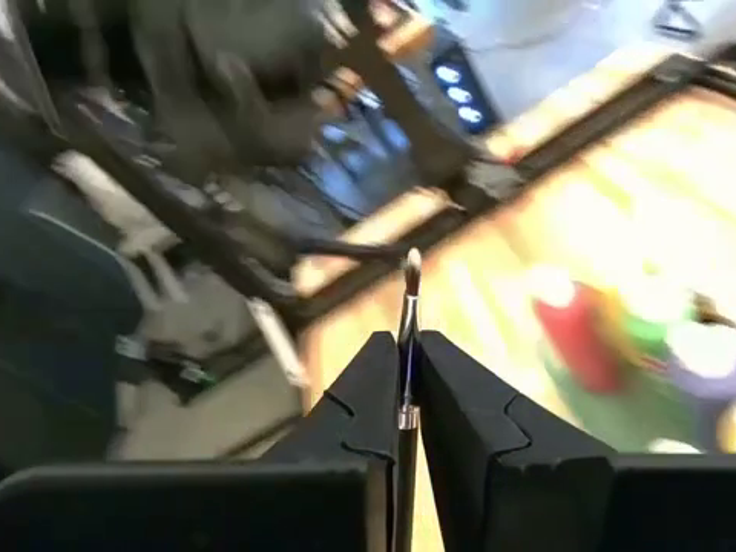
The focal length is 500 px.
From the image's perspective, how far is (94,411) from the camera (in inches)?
104.18

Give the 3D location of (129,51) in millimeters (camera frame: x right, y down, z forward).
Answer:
(-95, -90, 198)

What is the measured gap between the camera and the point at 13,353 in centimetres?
242.0

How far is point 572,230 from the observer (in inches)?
26.53

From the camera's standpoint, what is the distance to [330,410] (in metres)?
0.069

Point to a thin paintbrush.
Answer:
(405,331)

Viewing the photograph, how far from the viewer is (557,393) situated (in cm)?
54.3

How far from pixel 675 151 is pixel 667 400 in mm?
363

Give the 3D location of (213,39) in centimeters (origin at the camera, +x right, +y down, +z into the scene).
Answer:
(-5.9, -9.1, 18.9)

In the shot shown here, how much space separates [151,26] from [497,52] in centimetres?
320.1

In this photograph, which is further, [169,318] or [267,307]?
[169,318]

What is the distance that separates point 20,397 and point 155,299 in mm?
1234

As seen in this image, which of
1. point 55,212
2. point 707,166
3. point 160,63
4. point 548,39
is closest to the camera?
point 160,63

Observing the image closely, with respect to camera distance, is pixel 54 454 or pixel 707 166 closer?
pixel 707 166

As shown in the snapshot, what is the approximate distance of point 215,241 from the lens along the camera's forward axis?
739 millimetres

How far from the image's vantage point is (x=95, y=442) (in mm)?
2556

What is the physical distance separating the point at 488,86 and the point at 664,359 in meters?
2.743

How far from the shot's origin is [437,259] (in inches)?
31.29
